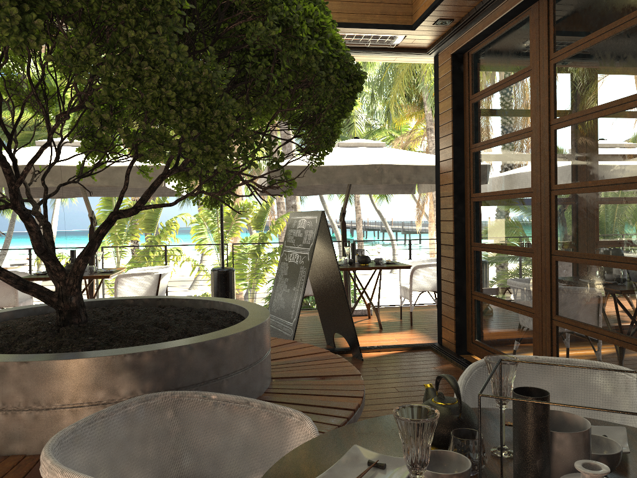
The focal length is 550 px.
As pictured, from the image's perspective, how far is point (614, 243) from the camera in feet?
10.6

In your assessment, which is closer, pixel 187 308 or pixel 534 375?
pixel 534 375

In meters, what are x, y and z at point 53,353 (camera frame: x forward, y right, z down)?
(2.17, -1.04, 0.49)

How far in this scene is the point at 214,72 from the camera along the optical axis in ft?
5.50

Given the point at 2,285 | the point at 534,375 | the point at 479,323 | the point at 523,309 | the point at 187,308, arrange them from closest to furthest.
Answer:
the point at 534,375 → the point at 187,308 → the point at 523,309 → the point at 479,323 → the point at 2,285

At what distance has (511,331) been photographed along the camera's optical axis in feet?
14.6

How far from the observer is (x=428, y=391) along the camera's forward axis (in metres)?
1.45

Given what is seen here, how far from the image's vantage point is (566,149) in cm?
367

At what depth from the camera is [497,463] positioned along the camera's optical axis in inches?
50.2

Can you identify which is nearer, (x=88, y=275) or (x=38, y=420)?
(x=38, y=420)

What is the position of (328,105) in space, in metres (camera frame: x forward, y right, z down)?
(2.32, 0.04, -0.52)

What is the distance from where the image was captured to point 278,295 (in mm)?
5334

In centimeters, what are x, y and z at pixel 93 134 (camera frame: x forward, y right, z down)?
(378, -154, -64)

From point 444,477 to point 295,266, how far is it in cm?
409

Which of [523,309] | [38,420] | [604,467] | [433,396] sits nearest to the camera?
[604,467]

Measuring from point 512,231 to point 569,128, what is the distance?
3.37 feet

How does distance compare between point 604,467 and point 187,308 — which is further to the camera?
point 187,308

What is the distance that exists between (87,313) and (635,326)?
2.97 meters

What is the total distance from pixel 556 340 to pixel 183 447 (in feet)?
9.66

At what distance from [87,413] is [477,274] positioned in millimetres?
3854

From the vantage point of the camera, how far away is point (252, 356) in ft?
7.94

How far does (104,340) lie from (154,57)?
131cm

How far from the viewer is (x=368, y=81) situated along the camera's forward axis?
34981mm
